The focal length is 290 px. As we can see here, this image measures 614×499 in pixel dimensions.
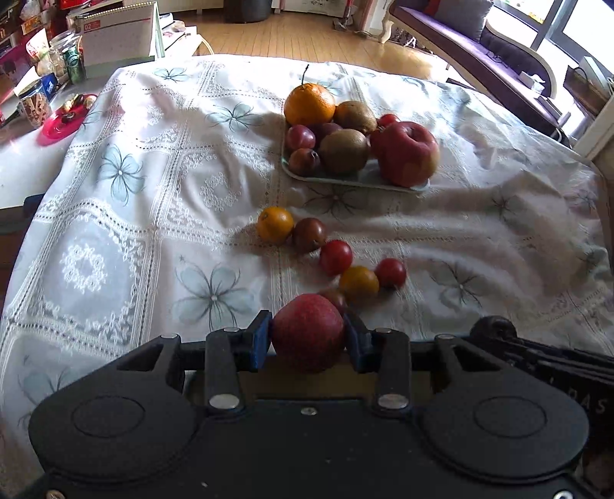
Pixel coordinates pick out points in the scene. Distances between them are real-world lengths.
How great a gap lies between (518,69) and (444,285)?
5.929ft

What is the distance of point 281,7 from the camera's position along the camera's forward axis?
6.063 ft

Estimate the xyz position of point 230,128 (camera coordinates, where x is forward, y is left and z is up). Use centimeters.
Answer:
(32.5, 10.0, 15.2)

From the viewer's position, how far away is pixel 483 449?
0.039m

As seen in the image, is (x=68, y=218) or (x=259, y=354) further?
(x=68, y=218)

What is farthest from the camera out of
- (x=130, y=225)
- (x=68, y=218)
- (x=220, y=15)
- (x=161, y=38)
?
(x=220, y=15)

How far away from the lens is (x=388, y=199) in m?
0.331

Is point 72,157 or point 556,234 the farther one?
point 556,234

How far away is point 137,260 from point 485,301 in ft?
1.229

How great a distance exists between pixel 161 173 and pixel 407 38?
8.151 ft

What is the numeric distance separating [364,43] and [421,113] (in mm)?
1848

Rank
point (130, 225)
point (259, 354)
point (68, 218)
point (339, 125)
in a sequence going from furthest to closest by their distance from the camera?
point (339, 125) > point (130, 225) > point (68, 218) > point (259, 354)

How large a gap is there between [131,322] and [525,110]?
1.390 meters

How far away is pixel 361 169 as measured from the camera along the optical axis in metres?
0.337

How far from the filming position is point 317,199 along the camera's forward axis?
1.062ft

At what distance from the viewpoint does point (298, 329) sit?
0.127 meters

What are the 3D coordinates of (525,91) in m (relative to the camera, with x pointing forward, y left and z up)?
(0.892, -0.998, 0.736)

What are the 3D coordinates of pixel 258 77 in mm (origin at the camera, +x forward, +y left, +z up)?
(416, 88, 291)

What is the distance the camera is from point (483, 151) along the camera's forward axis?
1.348ft

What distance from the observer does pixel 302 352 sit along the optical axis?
0.125m

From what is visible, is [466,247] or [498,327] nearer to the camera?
[498,327]

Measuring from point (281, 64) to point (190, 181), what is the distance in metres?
0.363

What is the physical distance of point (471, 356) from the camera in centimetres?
7.8
